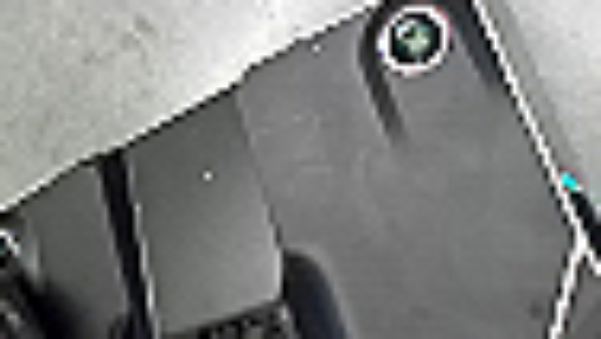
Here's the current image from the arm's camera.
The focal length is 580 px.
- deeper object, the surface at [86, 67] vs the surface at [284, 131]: the surface at [86, 67]
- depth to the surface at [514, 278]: 0.450 metres
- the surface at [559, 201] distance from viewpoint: 0.445 metres
